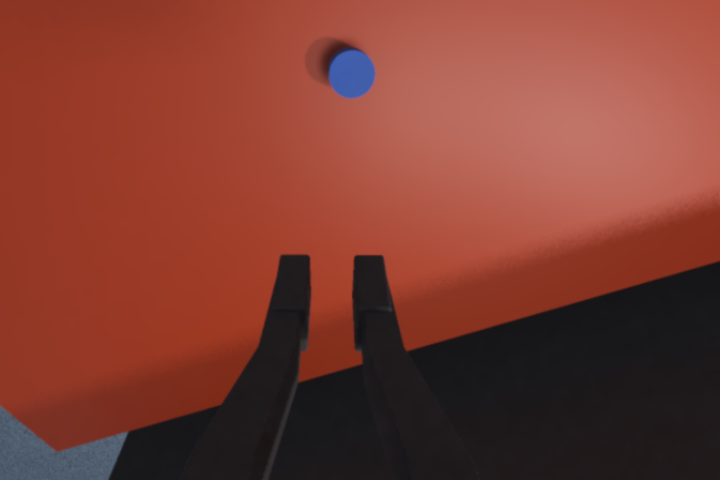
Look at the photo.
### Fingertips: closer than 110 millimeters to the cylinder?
nope

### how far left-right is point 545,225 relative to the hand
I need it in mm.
245 millimeters right

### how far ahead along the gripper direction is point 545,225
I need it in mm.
271 millimeters

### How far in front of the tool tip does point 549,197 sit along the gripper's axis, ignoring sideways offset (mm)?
275 millimeters

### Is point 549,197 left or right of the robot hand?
right

